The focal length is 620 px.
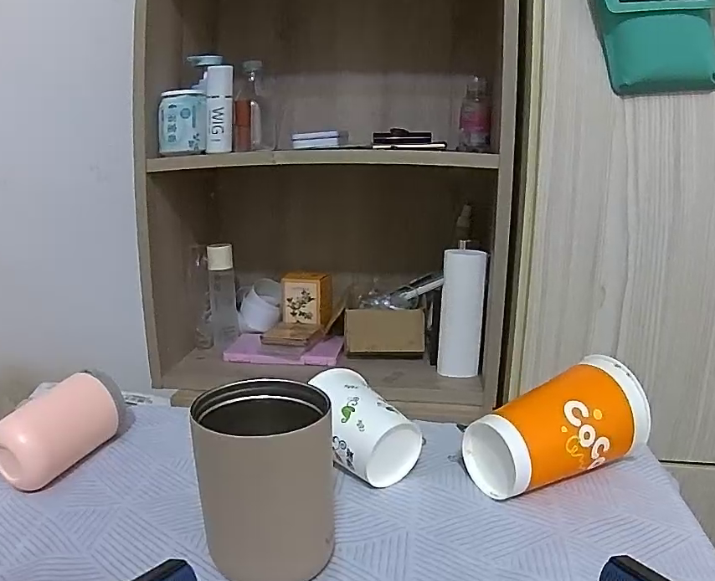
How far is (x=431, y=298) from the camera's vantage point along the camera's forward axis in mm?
980

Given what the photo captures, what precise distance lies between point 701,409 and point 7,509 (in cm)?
76.4

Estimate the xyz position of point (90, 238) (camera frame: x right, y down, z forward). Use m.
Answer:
(-0.549, -0.128, 1.213)

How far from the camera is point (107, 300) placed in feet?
4.067

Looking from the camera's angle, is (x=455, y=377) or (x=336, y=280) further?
(x=336, y=280)

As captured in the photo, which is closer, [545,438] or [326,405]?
[326,405]

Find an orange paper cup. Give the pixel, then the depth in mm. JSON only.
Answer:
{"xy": [559, 438], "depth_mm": 406}

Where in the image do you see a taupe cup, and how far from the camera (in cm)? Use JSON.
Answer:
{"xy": [264, 484], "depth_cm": 29.3}

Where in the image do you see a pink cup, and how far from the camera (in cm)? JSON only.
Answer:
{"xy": [57, 442], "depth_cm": 41.4}

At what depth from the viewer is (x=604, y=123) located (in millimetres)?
646

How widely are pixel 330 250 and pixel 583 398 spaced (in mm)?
689

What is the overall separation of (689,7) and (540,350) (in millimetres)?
442

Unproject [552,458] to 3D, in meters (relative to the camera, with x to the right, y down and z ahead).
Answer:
(0.135, 0.112, 0.403)

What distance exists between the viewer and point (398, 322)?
35.85 inches

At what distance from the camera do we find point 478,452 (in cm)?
42.7

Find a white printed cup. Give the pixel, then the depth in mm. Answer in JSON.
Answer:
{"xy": [368, 435], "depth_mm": 414}

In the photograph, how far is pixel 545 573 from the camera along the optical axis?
0.331m

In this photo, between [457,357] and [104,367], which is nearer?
[457,357]

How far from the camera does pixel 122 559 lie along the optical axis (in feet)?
1.106

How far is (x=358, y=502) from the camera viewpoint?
41.0 centimetres

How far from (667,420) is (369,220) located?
0.574 meters
